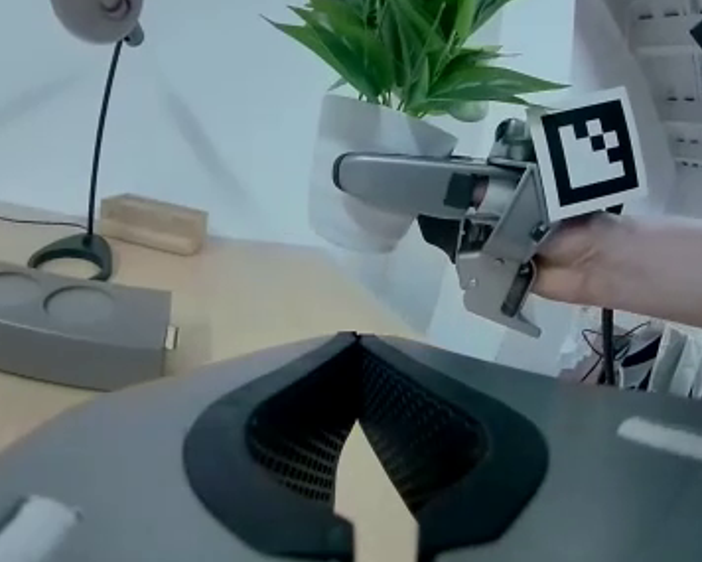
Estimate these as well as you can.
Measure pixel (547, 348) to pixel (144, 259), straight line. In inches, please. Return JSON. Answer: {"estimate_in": 58.6}
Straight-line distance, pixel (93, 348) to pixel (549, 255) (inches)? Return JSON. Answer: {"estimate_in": 14.3}
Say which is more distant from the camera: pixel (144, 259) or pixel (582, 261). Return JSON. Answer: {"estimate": "pixel (144, 259)"}
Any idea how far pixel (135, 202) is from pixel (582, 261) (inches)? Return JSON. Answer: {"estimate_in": 30.0}
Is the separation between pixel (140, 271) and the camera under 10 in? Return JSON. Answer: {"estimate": false}
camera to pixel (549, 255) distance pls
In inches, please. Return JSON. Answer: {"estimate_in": 6.6}
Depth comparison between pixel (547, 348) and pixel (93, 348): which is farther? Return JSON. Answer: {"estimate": "pixel (547, 348)"}
